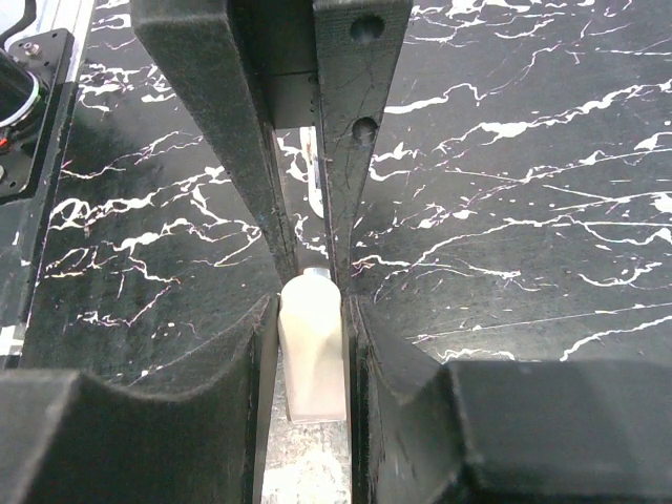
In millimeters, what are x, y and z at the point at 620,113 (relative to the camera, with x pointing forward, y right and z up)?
(254, 176, 88)

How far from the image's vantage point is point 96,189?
0.324 metres

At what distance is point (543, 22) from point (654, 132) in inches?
4.51

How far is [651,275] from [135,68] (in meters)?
0.422

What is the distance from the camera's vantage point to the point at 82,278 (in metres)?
0.292

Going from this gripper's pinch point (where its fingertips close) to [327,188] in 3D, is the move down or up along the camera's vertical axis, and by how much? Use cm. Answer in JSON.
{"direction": "up", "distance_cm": 3.9}

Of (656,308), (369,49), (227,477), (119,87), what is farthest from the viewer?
(119,87)

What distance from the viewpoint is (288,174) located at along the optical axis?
0.947ft

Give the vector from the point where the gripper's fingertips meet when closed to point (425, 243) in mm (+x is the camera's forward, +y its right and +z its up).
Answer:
(98, 61, 24)

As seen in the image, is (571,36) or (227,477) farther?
(571,36)

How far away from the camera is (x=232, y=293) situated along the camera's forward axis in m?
0.262

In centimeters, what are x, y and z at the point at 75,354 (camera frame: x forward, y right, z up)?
(27.0, -17.3, -6.5)

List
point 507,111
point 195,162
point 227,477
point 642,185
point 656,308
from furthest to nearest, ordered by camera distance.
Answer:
point 195,162 > point 507,111 > point 642,185 > point 656,308 > point 227,477

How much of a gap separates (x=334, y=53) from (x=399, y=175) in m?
0.177

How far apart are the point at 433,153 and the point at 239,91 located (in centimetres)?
18.9

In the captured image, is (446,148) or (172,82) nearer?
(172,82)

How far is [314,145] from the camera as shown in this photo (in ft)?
0.959

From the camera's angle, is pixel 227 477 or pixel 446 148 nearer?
pixel 227 477

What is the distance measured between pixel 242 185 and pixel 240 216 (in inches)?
6.06

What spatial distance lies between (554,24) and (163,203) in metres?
0.310

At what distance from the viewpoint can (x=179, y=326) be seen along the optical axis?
0.858ft

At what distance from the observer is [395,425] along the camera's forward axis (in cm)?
4.9

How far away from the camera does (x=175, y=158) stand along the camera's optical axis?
0.318m

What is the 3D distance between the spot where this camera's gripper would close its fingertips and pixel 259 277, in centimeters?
12.0

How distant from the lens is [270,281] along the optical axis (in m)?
0.260

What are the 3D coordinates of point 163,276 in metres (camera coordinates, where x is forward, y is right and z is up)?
(0.278, -0.117, -0.014)

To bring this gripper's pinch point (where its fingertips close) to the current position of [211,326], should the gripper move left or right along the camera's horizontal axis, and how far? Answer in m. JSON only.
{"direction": "left", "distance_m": 0.070}
